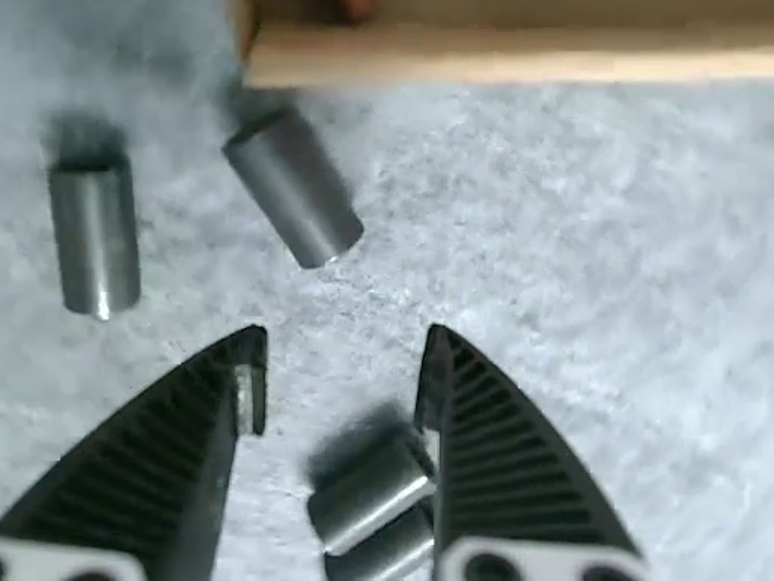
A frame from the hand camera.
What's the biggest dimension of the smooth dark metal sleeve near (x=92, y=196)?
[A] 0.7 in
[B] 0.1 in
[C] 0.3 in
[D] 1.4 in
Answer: [D]
